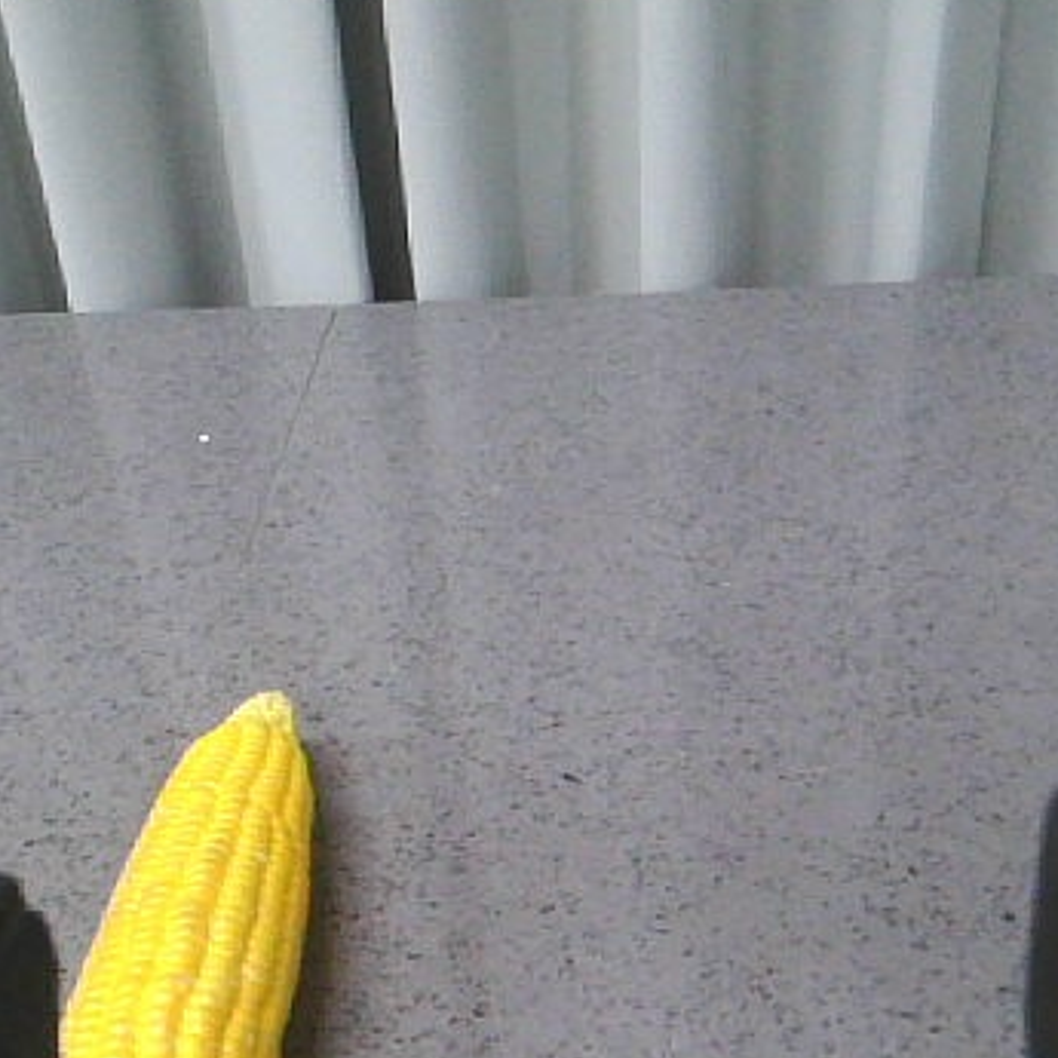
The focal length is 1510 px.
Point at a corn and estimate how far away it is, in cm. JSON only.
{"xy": [191, 1001], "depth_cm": 31.9}
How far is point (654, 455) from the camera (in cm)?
60.3
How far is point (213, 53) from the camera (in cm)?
71.9
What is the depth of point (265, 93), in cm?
71.5
